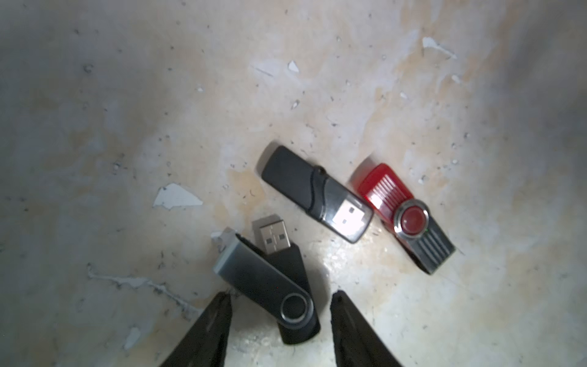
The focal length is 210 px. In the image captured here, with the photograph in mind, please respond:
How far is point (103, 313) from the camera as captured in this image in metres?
0.090

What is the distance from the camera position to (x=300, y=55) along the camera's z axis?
0.097 meters

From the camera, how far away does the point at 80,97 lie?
0.087 meters

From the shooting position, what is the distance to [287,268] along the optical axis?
0.092 meters

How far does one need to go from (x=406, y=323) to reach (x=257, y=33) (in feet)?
0.498

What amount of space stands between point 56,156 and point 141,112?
3.9 centimetres

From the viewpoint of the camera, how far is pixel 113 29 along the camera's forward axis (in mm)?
88

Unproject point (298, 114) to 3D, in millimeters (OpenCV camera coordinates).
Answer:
(6, -31, 97)

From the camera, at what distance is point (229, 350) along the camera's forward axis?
0.096 m

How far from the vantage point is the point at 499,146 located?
10.8 centimetres

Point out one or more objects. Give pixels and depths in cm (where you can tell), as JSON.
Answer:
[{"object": "clear cap", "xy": [347, 214]}, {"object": "grey swivel clip", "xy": [263, 276], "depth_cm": 8.8}]

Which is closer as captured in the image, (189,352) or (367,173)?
(189,352)

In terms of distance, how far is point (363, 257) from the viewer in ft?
0.333

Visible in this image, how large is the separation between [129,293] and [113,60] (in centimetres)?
9.5

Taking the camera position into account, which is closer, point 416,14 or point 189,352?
point 189,352

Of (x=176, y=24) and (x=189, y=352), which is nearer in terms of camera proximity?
(x=189, y=352)

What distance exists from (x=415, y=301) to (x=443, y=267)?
0.022m

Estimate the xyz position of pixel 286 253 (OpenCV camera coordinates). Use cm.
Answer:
(0.0, 2.9, 9.2)
